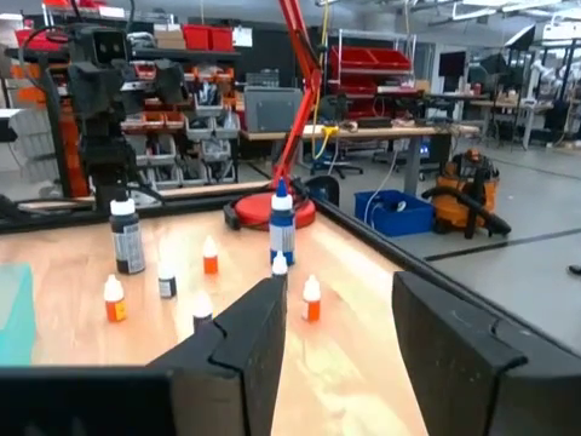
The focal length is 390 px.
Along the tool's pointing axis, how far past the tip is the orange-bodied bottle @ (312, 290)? Looks like 26.2 cm.
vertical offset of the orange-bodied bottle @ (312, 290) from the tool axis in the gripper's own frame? Go 15.7 cm down.
